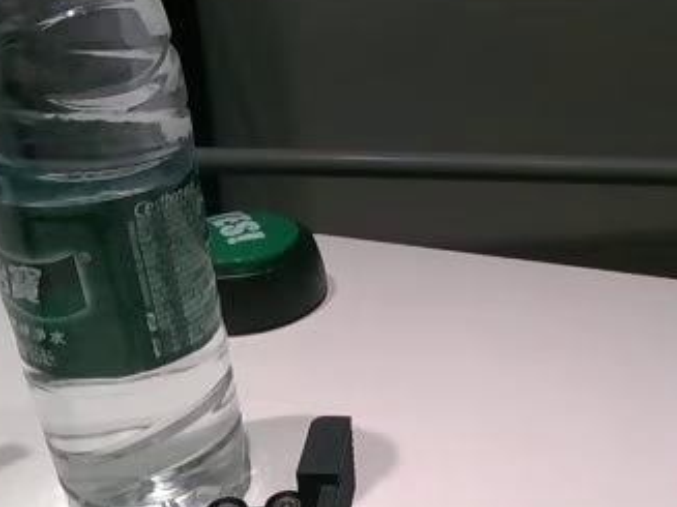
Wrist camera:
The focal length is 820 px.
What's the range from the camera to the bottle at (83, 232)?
approximately 23.1 centimetres

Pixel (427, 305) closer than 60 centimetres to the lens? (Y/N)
Y

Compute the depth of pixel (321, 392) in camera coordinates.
approximately 34.8 centimetres

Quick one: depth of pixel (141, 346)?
approximately 24.7 centimetres

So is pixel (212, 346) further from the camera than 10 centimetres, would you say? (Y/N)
Y

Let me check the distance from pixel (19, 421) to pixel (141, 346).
approximately 13.4 centimetres

